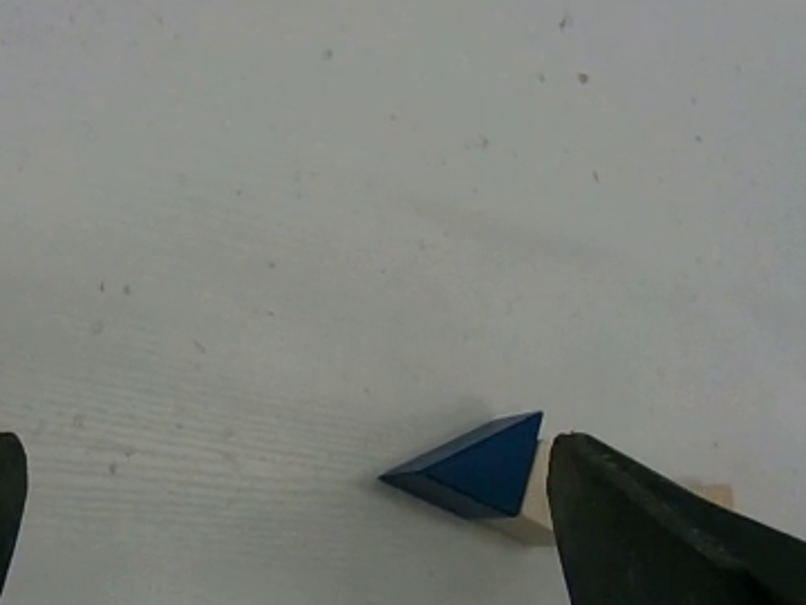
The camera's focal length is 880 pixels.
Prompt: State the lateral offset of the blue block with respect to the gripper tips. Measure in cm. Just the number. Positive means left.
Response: -5.9

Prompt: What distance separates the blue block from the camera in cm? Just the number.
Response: 29.5

